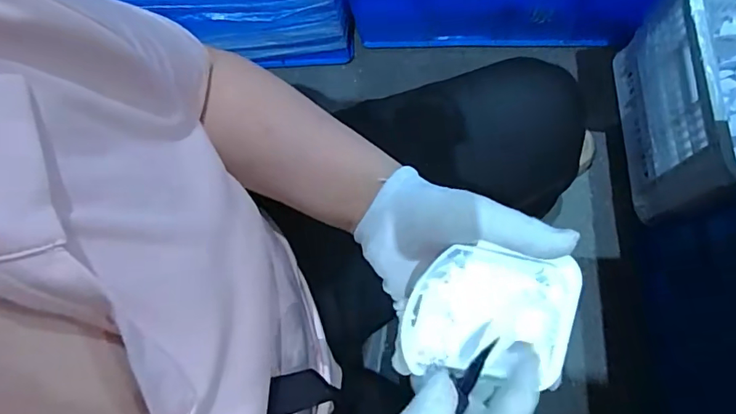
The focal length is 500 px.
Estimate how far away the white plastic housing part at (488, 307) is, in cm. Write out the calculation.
Edge pixels: (405, 302), (573, 327)
True size ~ 10.0 cm
Size in the image = sqrt((573 - 405)**2 + (327 - 302)**2) = 170 px
Distance = focal length * true size / size in the image = 500 * 10.0 / 170 = 29.4 cm
